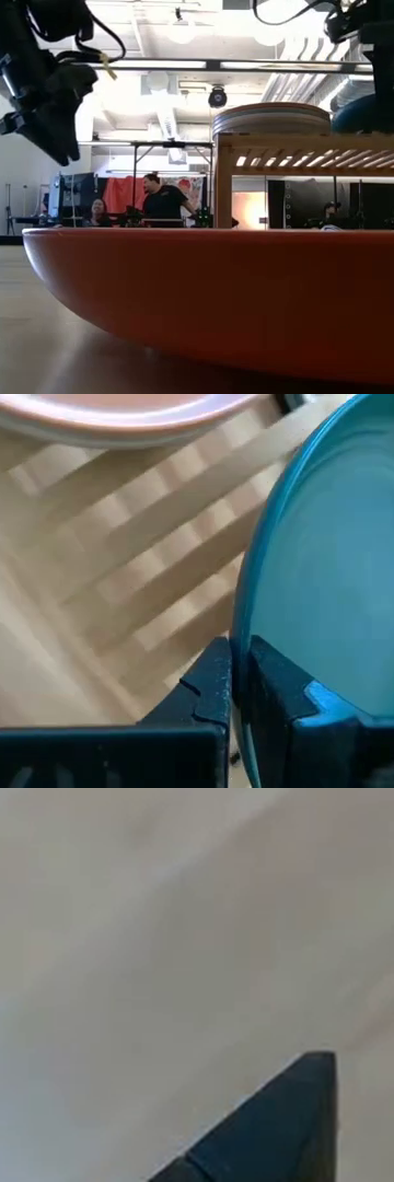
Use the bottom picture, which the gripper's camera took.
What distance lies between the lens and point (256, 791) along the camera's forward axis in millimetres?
238

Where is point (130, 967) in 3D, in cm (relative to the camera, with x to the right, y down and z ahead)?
(-1.7, -0.5, 23.6)

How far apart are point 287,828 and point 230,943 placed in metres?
0.037

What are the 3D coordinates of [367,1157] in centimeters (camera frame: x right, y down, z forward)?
(4.7, 4.8, 22.8)

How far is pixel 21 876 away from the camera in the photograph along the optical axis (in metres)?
0.239

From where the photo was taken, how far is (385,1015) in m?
0.231

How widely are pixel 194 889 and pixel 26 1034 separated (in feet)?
0.193

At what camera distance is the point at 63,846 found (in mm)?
239

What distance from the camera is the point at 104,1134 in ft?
0.763

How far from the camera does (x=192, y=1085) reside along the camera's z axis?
0.232m

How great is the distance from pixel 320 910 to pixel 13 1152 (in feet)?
0.341

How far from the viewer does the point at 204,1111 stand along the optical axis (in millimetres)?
232

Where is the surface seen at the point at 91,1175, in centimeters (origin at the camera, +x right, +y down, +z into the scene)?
(-2.6, 5.0, 23.2)

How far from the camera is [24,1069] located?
0.770 feet

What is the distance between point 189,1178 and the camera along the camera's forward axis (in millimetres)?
72
